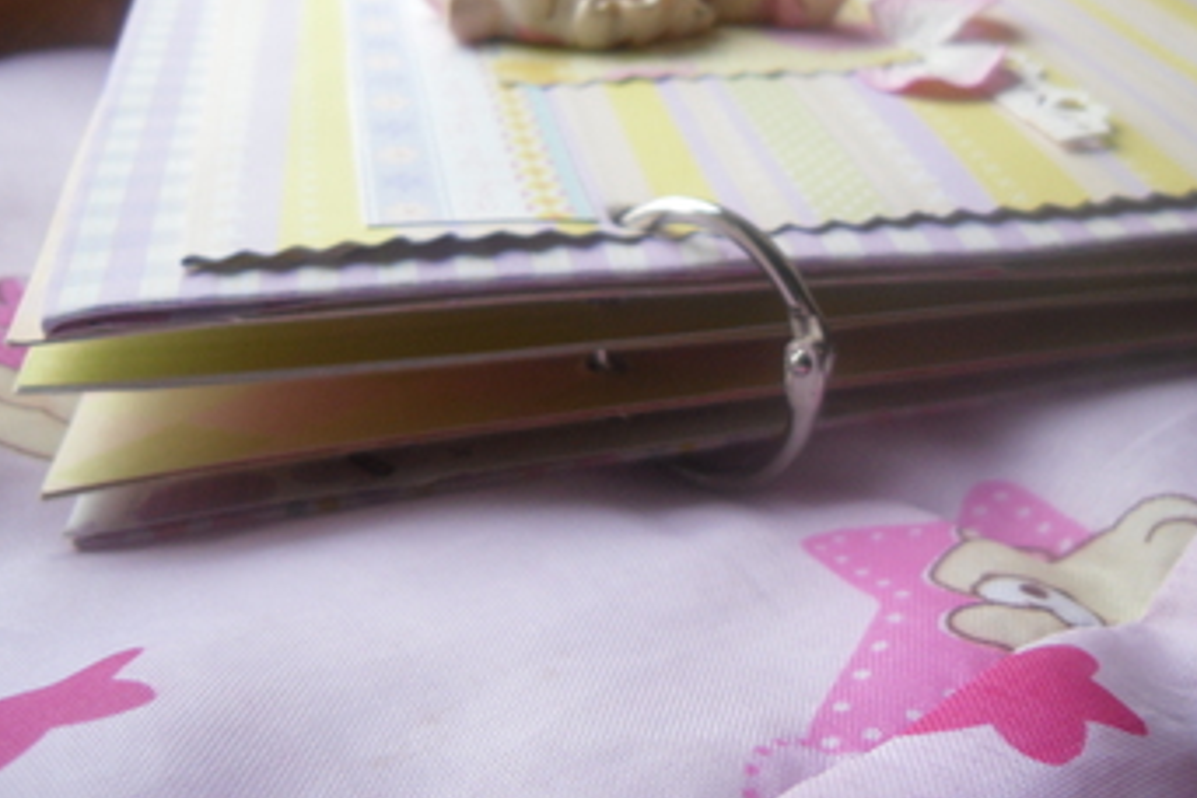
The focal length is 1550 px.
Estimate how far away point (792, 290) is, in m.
0.156
